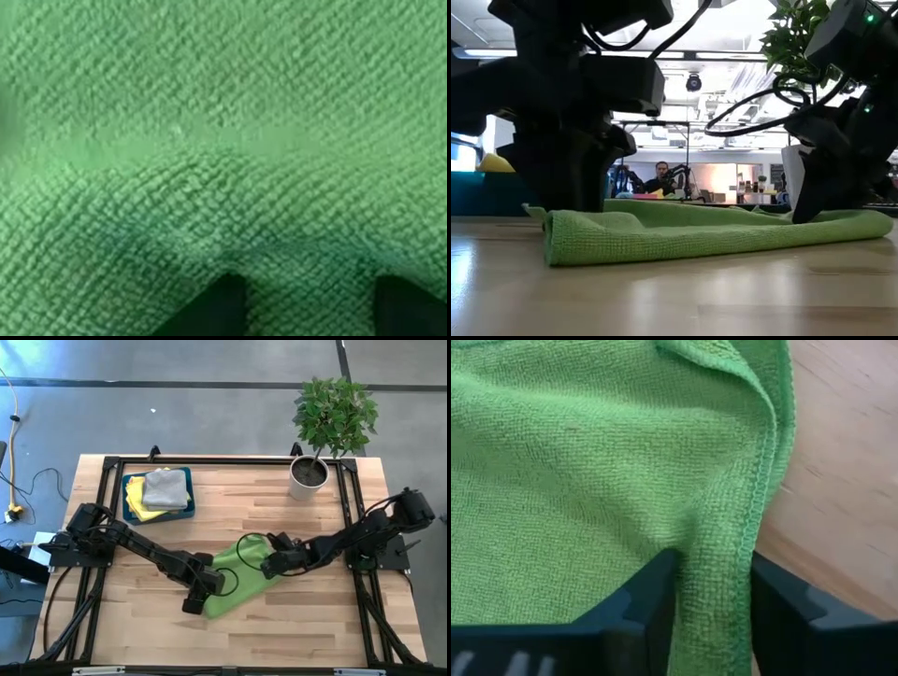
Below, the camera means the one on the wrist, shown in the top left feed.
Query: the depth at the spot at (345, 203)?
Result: Estimated at 97 mm.
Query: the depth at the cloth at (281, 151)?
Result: Estimated at 101 mm.
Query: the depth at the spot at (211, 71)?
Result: Estimated at 107 mm.
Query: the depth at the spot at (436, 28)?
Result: Estimated at 104 mm.
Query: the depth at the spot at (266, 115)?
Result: Estimated at 106 mm.
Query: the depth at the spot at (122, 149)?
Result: Estimated at 104 mm.
